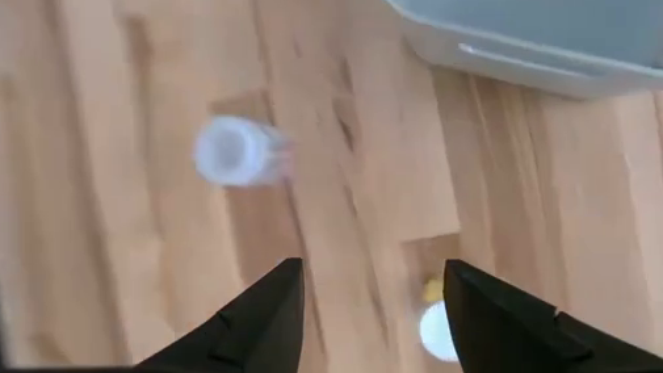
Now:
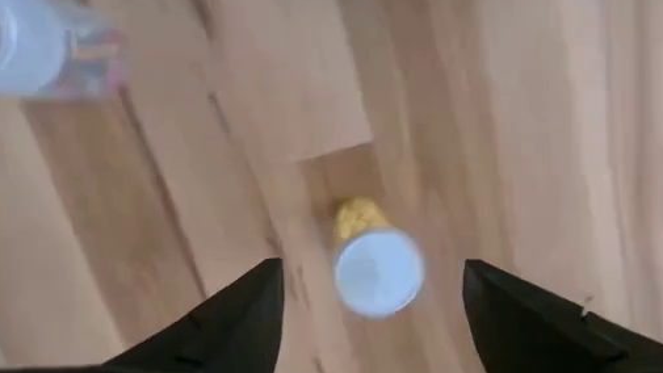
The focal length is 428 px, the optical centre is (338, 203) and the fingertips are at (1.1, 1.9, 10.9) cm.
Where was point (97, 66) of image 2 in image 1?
[275, 165]
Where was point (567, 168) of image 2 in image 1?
[628, 267]
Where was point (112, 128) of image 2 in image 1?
[274, 203]
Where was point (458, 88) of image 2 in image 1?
[532, 197]
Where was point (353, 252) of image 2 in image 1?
[434, 314]
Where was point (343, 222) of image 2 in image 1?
[429, 290]
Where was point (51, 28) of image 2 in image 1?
[261, 144]
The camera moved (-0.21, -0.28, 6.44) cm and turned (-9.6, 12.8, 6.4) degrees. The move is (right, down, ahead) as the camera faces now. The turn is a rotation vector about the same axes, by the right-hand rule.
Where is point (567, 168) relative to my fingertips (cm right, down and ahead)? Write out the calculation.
In image 1: (628, 267)
Lens distortion: small
Without the rotation = (628, 267) rotated by (9.6, -12.8, -6.4) degrees = (505, 168)
Shift in x = 505 - 567 = -62 px
Pixels from centre = 505 - 338 = 167 px
Depth = (focal length · move right - pixels from centre · move ahead) / shift = (428 · (-0.21) - 167 · 6.44) / (-62) = (-89.88 - 1075.48) / (-62) = -1165.36 / (-62) = 18.8 cm
Right of the camera = (x - centre x) · depth / focal length = (567 - 338) · 18.8 / 428 = 10.1 cm
Down from the camera = (y - centre y) · depth / focal length = (168 - 203) · 18.8 / 428 = -1.5 cm
Offset = (right, down, depth) - fingertips = (10.1, -1.5, 18.8) - (1.1, 1.9, 10.9) = (9.0, -3.4, 7.9) cm
Would the fingertips close on that exact spot? no
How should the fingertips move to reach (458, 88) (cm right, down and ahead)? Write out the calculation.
In image 1: (532, 197)
Lens distortion: small
Without the rotation = (532, 197) rotated by (9.6, -12.8, -6.4) degrees = (423, 112)
Shift in x = 423 - 458 = -35 px
Pixels from centre = 423 - 338 = 85 px
Depth = (focal length · move right - pixels from centre · move ahead) / shift = (428 · (-0.21) - 85 · 6.44) / (-35) = (-89.88 - 547.4) / (-35) = -637.28 / (-35) = 18.2 cm
Right of the camera = (x - centre x) · depth / focal length = (458 - 338) · 18.2 / 428 = 5.1 cm
Down from the camera = (y - centre y) · depth / focal length = (88 - 203) · 18.2 / 428 = -4.9 cm
Offset = (right, down, depth) - fingertips = (5.1, -4.9, 18.2) - (1.1, 1.9, 10.9) = (4.0, -6.8, 7.3) cm
Would the fingertips close on that exact spot? no
